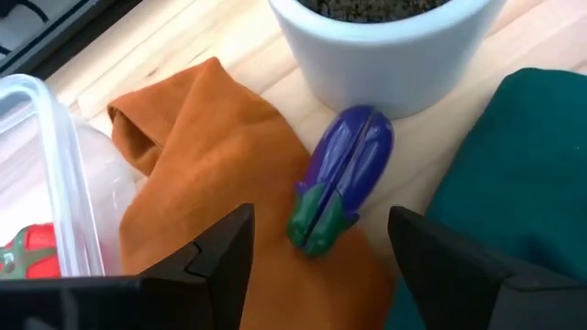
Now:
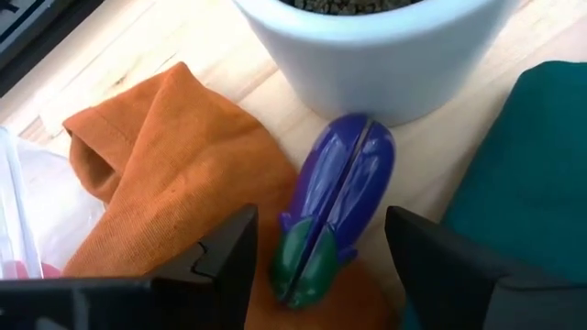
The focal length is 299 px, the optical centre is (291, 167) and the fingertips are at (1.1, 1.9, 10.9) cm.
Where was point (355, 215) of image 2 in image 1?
[358, 187]
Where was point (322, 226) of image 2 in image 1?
[331, 193]
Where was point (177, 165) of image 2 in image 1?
[211, 140]
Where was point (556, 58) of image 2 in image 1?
[532, 65]
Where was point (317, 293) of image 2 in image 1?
[326, 244]
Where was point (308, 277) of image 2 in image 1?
[319, 231]
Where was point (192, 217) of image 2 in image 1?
[223, 183]
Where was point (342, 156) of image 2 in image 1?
[349, 140]
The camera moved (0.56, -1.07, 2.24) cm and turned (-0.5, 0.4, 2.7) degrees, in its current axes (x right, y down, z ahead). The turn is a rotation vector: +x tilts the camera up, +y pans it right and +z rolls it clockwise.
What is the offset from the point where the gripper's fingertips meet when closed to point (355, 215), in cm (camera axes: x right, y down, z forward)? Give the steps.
Match in image 1: (358, 187)
Lens distortion: small
With the camera's turn undone = (358, 187) rotated by (0.5, -0.4, -2.7) degrees = (357, 181)
Shift in y = 181 − 215 = -34 px
Pixels from centre = 181 − 167 = 14 px
Depth = (focal length × move down − pixels from centre × move ahead) / shift = (299 × (-1.07) − 14 × 2.24) / (-34) = (-319.93 − 31.36) / (-34) = -351.29 / (-34) = 10.3 cm
Right of the camera = (x − centre x) × depth / focal length = (355 − 291) × 10.3 / 299 = 2.2 cm
Down from the camera = (y − centre y) × depth / focal length = (215 − 167) × 10.3 / 299 = 1.7 cm
From the fingertips = (right, down, depth) − fingertips = (2.2, 1.7, 10.3) − (1.1, 1.9, 10.9) = (1.1, -0.2, -0.6) cm
Between the fingers? yes
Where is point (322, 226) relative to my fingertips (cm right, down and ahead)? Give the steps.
Match in image 1: (331, 193)
Lens distortion: small
With the camera's turn undone = (331, 193) rotated by (0.5, -0.4, -2.7) degrees = (330, 188)
Shift in y = 188 − 226 = -38 px
Pixels from centre = 188 − 167 = 21 px
Depth = (focal length × move down − pixels from centre × move ahead) / shift = (299 × (-1.07) − 21 × 2.24) / (-38) = (-319.93 − 47.04) / (-38) = -366.97 / (-38) = 9.7 cm
Right of the camera = (x − centre x) × depth / focal length = (322 − 291) × 9.7 / 299 = 1.0 cm
Down from the camera = (y − centre y) × depth / focal length = (226 − 167) × 9.7 / 299 = 1.9 cm
From the fingertips = (right, down, depth) − fingertips = (1.0, 1.9, 9.7) − (1.1, 1.9, 10.9) = (-0.1, 0.0, -1.2) cm
Between the fingers? yes
